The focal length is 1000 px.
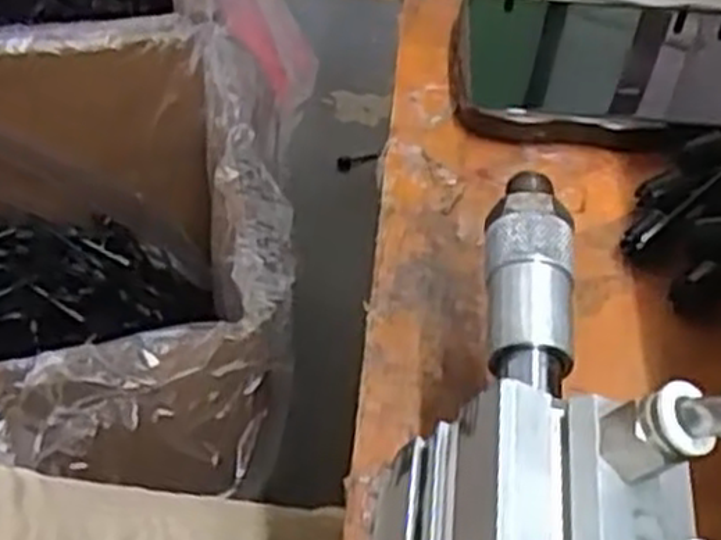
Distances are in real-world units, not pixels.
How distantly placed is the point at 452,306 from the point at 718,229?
0.320 feet

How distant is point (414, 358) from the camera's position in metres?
0.324

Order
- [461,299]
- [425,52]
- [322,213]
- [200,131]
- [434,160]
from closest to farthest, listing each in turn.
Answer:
1. [461,299]
2. [434,160]
3. [425,52]
4. [200,131]
5. [322,213]

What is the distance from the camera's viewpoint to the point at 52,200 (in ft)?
2.946

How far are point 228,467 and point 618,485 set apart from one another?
495mm

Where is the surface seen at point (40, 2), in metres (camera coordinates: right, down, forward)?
(-0.317, -0.266, 0.982)

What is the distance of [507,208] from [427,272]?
0.081 metres

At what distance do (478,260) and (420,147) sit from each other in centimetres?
5.6

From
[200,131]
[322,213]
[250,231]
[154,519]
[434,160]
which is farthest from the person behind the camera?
[322,213]

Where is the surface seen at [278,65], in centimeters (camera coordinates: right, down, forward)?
(-8.4, -20.8, 101.1)

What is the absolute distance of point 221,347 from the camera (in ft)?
2.077

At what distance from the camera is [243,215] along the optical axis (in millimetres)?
689

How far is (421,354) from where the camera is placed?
0.326 m

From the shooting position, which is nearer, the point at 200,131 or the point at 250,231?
the point at 250,231

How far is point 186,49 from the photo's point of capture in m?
0.808

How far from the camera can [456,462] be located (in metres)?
0.221

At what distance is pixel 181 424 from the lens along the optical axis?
2.089 feet

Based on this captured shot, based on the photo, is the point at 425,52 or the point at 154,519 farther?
the point at 154,519

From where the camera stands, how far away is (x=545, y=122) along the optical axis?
1.235 feet

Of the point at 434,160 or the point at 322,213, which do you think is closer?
the point at 434,160

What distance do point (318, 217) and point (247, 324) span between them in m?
0.727

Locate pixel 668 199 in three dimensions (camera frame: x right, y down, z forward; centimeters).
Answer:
(11.0, -2.5, 35.6)

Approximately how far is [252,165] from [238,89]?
6.9cm
